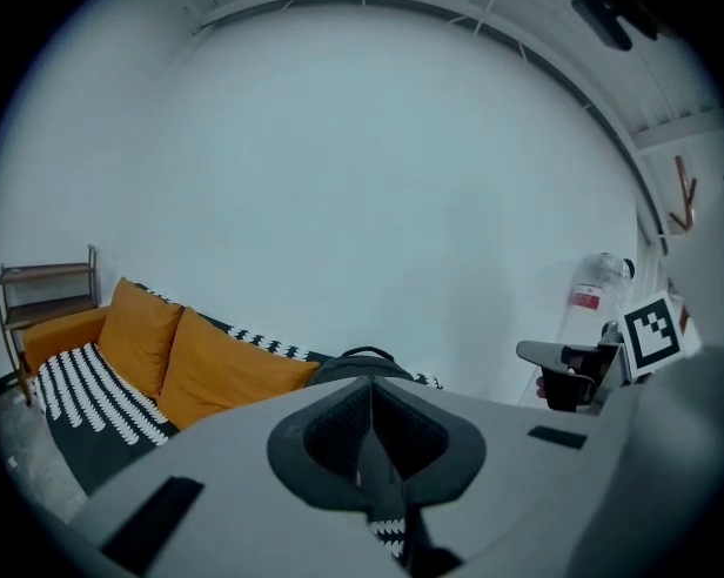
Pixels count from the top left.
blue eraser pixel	blue eraser not found
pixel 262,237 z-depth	0.533 m
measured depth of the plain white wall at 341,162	0.494 m
